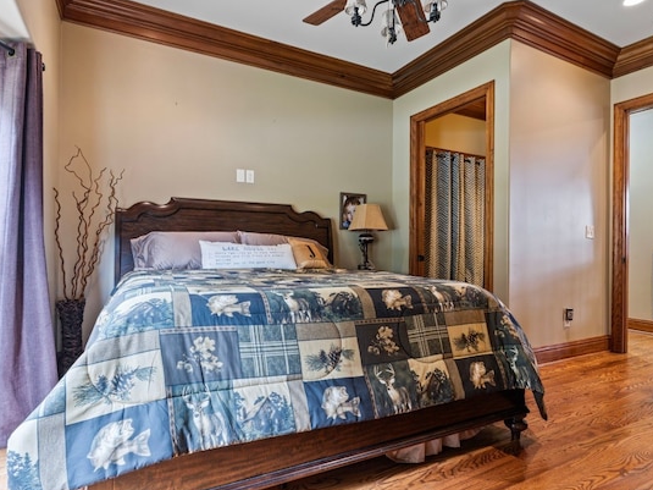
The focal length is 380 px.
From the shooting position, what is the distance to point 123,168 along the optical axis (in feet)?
9.51

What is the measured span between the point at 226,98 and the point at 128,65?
784mm

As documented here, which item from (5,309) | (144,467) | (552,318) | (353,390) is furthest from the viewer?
(552,318)

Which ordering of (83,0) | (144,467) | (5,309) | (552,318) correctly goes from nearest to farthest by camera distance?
(144,467) → (5,309) → (83,0) → (552,318)

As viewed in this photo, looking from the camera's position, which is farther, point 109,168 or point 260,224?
point 260,224

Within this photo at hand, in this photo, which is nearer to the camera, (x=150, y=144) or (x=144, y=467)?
(x=144, y=467)

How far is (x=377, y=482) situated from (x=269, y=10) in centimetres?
318

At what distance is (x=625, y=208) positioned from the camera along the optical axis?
11.9 feet

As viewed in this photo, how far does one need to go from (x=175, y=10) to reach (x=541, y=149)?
124 inches

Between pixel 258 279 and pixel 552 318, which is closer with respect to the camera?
pixel 258 279

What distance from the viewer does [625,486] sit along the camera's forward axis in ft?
5.00

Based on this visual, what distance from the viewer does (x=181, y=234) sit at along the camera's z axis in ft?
9.28

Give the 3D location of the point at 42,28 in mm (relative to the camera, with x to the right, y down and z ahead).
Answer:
(-1674, -1269, 2159)

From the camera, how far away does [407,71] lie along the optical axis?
154 inches

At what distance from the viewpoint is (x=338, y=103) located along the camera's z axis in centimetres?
388

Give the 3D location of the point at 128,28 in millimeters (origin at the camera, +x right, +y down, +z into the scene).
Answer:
(-1548, -1685, 2902)

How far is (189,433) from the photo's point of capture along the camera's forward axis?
1.12m

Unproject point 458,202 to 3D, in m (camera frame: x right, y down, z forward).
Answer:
(1.48, -0.48, 4.36)

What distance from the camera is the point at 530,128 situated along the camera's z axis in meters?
3.14

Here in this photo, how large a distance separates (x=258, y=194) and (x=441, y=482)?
8.51ft

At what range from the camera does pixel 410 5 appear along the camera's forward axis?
2169 millimetres

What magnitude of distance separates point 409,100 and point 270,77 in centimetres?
149

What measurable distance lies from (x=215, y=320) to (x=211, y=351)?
0.33ft
